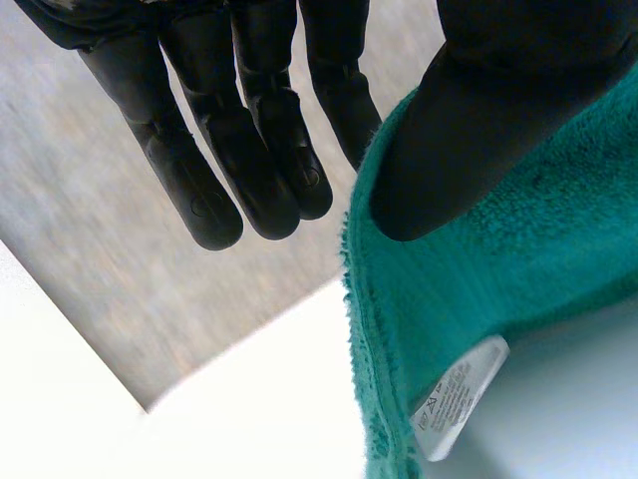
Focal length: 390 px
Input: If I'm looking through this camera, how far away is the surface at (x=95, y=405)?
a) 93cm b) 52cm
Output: b
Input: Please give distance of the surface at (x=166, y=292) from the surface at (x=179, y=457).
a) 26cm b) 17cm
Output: a
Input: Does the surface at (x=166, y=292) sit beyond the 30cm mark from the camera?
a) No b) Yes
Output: b
